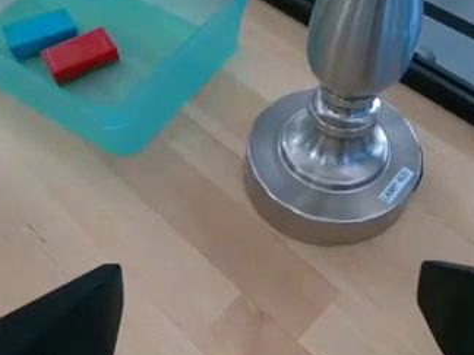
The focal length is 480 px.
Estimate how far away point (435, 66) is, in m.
0.412
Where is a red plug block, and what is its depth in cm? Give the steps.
Position in the image: (82, 53)
Opposite edges: (48, 68), (111, 42)
Apparent span = sqrt((111 - 48)^2 + (68 - 42)^2) = 68 px
True span ≈ 6.1 cm
Distance from the camera = focal length * true span / apparent span = 480 * 6.1 / 68 = 43.1 cm
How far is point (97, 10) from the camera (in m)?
0.483
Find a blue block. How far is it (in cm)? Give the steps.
Position in the image: (44, 29)
Opposite edges: (7, 45), (72, 20)
Apparent span = sqrt((72 - 7)^2 + (45 - 20)^2) = 70 px
True span ≈ 6.3 cm
Distance from the camera = focal length * true span / apparent span = 480 * 6.3 / 70 = 43.2 cm
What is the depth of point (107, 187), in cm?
37.3
